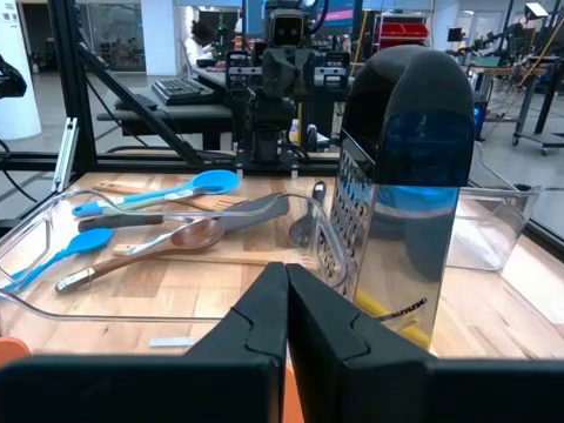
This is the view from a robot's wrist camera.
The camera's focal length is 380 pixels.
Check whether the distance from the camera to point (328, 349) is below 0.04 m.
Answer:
no
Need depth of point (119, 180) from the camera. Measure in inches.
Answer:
~27.7 in
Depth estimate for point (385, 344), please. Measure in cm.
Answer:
~6.2 cm
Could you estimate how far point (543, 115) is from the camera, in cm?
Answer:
~462.3 cm
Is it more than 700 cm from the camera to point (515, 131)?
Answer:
no
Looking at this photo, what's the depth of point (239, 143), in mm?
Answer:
~852 mm
